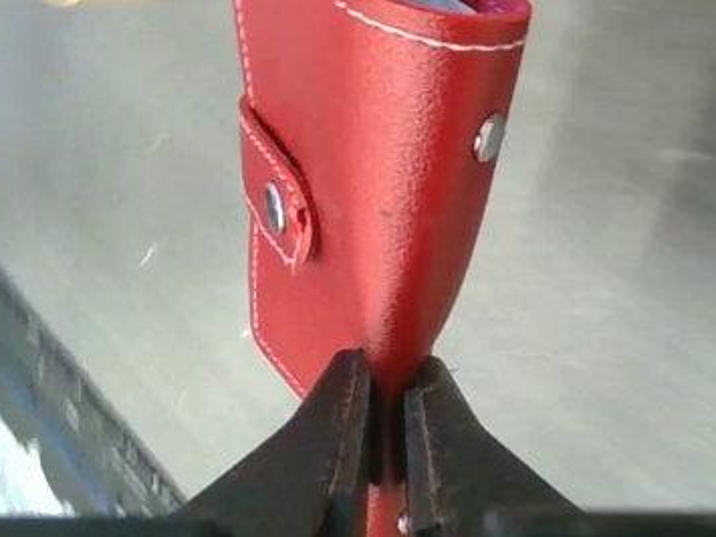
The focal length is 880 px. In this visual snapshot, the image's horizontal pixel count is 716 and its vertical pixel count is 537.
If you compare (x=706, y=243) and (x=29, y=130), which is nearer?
(x=706, y=243)

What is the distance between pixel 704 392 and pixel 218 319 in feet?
0.724

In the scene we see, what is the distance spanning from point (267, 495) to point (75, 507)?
0.517 m

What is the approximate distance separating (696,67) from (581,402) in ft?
0.334

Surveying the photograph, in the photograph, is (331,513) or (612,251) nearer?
(331,513)

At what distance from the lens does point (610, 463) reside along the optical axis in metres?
0.252

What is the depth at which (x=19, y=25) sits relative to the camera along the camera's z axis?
0.456 meters

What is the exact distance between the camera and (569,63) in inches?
9.08

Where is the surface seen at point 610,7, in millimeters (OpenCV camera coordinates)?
(64, -66, 218)

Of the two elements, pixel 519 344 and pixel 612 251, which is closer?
pixel 612 251

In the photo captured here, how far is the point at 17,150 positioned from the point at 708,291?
400mm

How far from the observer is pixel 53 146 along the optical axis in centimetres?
46.1

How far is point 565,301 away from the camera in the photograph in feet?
0.820

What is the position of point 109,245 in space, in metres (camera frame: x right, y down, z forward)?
(-0.122, -0.012, 0.440)

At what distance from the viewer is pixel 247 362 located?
14.87 inches

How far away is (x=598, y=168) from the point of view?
0.232 meters

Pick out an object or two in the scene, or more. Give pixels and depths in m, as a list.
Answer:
- red card holder (378, 116): 0.109 m

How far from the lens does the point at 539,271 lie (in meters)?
0.255
